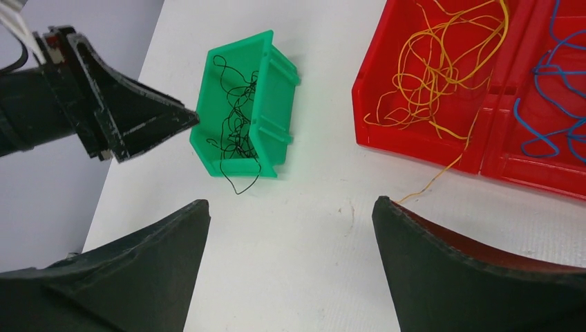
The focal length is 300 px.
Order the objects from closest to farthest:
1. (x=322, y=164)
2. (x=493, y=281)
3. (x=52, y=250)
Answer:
(x=493, y=281), (x=322, y=164), (x=52, y=250)

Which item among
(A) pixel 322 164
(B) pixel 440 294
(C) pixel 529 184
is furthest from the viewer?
(A) pixel 322 164

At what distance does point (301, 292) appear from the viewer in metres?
0.352

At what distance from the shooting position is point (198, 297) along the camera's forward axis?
43.9 centimetres

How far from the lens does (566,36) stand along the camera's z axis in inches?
10.52

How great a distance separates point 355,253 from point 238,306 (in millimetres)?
181

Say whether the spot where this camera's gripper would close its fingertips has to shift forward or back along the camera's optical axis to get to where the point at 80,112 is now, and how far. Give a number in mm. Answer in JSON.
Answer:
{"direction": "forward", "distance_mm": 77}

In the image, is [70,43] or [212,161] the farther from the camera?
[212,161]

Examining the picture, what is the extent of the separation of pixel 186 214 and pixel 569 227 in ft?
0.962

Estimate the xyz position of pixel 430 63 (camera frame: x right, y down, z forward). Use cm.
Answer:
(15.0, -11.5, 32.5)

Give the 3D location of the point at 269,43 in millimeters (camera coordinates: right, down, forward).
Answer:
(-31, -157, 373)

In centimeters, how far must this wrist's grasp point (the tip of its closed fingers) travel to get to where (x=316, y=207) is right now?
22.4

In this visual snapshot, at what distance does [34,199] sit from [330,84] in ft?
2.167

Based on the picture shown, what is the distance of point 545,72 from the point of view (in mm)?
269

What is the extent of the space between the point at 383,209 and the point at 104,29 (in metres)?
0.829

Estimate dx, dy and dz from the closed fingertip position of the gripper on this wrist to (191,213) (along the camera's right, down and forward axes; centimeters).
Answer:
(-4.1, 0.1, -2.6)

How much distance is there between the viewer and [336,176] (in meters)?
0.366

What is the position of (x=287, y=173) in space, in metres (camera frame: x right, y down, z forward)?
(-0.008, 0.007, 0.406)

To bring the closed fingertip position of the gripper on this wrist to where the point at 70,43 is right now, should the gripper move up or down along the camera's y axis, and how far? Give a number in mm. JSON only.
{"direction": "up", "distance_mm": 104}

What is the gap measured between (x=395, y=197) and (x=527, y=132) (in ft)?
0.428

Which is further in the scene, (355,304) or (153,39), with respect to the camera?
(153,39)

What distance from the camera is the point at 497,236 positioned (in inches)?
10.35

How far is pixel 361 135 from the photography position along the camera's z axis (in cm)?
31.6

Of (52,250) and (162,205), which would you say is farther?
(52,250)

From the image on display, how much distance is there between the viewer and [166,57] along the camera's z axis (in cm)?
67.6

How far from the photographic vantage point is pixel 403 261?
0.366ft
